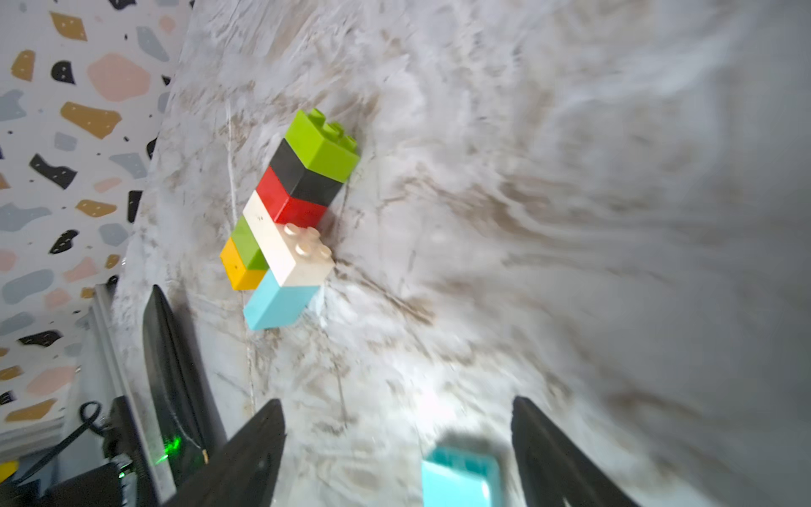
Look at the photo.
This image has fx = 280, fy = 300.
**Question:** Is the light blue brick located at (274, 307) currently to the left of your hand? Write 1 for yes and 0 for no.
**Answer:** 1

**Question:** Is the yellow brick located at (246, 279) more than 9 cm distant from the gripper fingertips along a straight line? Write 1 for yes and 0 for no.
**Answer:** 1

